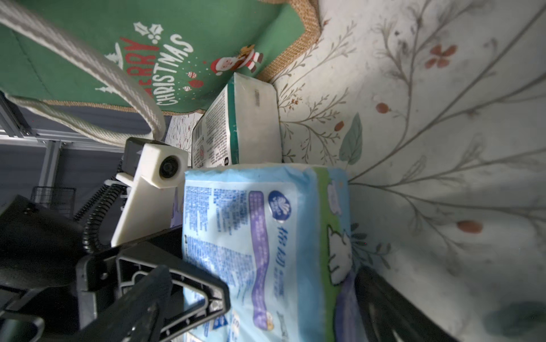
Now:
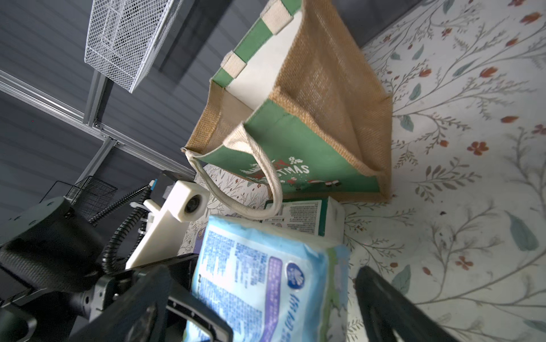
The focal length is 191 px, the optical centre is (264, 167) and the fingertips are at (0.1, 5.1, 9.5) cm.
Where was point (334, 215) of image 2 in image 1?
[253, 98]
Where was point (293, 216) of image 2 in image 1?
[208, 127]
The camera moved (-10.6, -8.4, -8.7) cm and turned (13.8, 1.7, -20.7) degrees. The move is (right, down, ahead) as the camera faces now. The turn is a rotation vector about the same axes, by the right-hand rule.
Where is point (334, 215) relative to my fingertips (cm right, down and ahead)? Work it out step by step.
In image 1: (253, 98)
Lens distortion: small
Without the rotation = (253, 98) rotated by (-13.8, -1.7, 20.7) degrees = (264, 145)
Shift in x = 264 - 334 = -70 px
Pixels from centre = 264 - 264 = 0 px
Depth = (focal length · move right - pixels from centre · move ahead) / shift = (191 · (-10.6) - 0 · (-8.7)) / (-70) = (-2024.6 - 0) / (-70) = -2024.6 / (-70) = 28.9 cm
Right of the camera ≈ 10.5 cm
Down from the camera ≈ 6.6 cm
Offset = (right, down, depth) - fingertips = (10.5, 6.6, 28.9) - (0.1, 5.1, 9.5) = (10.4, 1.5, 19.4) cm
Between the fingers? no
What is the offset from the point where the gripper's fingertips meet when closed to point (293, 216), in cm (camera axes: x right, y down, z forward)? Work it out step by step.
In image 1: (208, 127)
Lens distortion: small
Without the rotation = (208, 127) rotated by (-13.8, -1.7, 20.7) degrees = (213, 155)
Shift in x = 213 - 293 = -80 px
Pixels from centre = 213 - 264 = -51 px
Depth = (focal length · move right - pixels from centre · move ahead) / shift = (191 · (-10.6) - (-51) · (-8.7)) / (-80) = (-2024.6 - 443.7) / (-80) = -2468.3 / (-80) = 30.9 cm
Right of the camera ≈ 4.6 cm
Down from the camera ≈ 7.3 cm
Offset = (right, down, depth) - fingertips = (4.6, 7.3, 30.9) - (0.1, 5.1, 9.5) = (4.5, 2.2, 21.4) cm
Between the fingers? no
